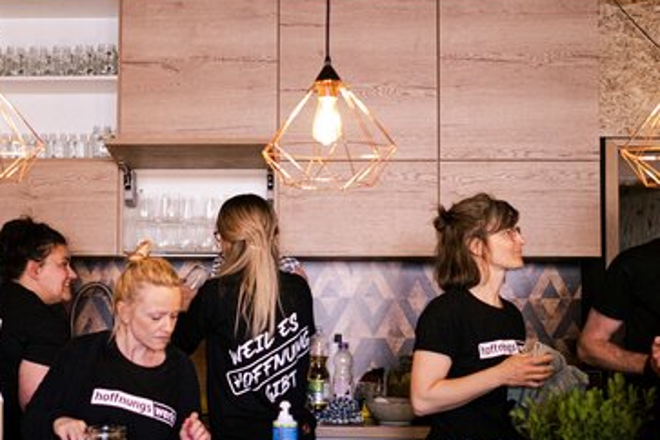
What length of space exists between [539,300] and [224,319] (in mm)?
2102

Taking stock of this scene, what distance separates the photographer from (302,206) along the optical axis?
5.05 metres

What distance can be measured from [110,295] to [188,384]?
7.04ft

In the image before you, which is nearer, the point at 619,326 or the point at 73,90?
the point at 619,326

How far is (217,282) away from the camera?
149 inches

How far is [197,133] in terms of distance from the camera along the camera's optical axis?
4991 millimetres

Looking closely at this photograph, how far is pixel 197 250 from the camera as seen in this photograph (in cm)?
508

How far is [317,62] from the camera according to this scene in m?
5.03

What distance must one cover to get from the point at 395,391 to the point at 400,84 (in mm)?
1317

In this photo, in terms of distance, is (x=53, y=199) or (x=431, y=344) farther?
(x=53, y=199)

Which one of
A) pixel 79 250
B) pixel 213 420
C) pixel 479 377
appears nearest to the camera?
pixel 479 377

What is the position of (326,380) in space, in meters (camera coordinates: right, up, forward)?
(-0.02, -0.69, 5.01)

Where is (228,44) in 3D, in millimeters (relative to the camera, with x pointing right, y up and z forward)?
(-441, 760, 5031)

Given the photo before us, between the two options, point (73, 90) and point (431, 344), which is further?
point (73, 90)

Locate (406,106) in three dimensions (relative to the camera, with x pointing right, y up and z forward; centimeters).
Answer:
(33, 49, 506)

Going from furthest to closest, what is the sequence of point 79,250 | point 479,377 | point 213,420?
point 79,250
point 213,420
point 479,377

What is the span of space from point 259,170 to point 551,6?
1.48 m

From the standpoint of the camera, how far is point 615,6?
518 centimetres

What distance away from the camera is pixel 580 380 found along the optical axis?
358 centimetres

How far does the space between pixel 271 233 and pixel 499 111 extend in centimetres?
169

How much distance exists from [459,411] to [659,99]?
234cm

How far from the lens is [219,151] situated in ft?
16.5

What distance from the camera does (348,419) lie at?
4.87 meters
